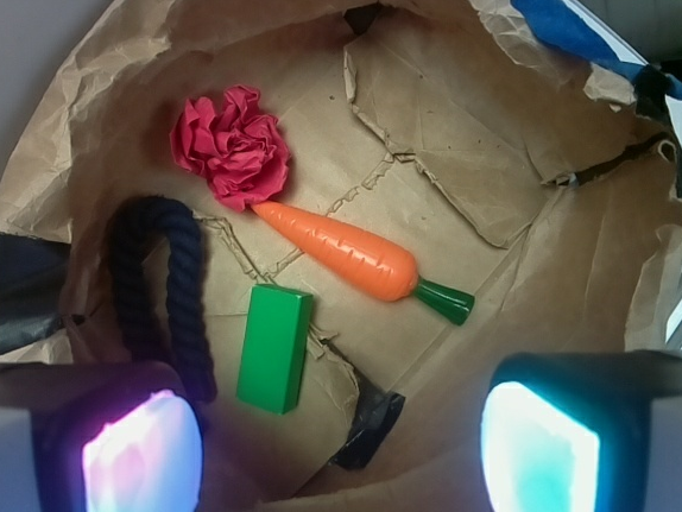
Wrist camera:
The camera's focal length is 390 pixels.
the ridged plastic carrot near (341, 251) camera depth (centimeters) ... 20.0
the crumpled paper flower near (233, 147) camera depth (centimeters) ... 18.6
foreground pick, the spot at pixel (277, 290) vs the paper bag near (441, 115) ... spot at pixel (277, 290)
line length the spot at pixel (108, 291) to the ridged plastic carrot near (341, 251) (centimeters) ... 13.0
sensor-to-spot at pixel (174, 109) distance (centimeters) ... 19.9
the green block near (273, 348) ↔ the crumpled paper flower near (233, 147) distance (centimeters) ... 10.1
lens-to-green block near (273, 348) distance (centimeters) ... 19.6
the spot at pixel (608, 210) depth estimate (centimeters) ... 16.8
